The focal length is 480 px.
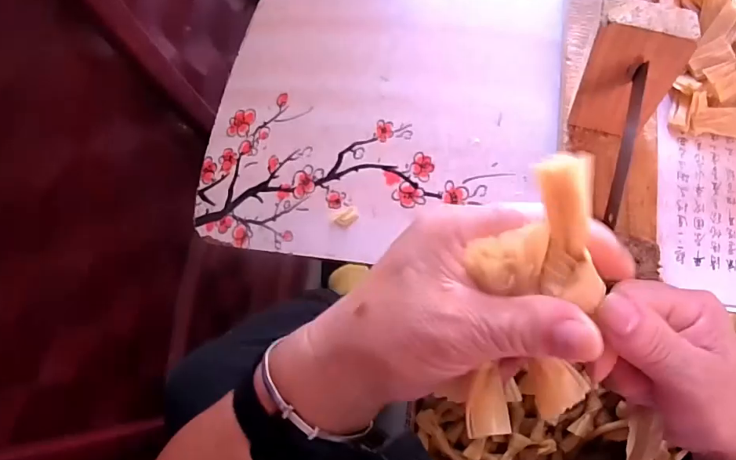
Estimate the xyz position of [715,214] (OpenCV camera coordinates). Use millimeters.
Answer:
(220, -16, 252)

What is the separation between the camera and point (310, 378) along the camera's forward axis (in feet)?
0.668

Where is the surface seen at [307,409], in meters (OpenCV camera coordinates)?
(-0.030, 0.079, 0.207)

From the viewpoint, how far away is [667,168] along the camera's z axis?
263mm

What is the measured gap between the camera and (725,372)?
0.158 m

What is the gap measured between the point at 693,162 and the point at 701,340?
0.151m

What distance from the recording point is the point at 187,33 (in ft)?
1.288

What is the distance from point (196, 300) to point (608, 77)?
44.0 cm

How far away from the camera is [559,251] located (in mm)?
171

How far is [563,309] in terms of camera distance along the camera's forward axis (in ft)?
0.500

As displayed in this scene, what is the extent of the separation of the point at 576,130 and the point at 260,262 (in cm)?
52.3

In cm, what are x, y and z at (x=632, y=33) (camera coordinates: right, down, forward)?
(10.2, -8.5, 16.5)

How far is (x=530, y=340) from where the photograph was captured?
15.9 cm

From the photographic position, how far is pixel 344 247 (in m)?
0.287

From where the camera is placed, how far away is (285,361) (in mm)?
216
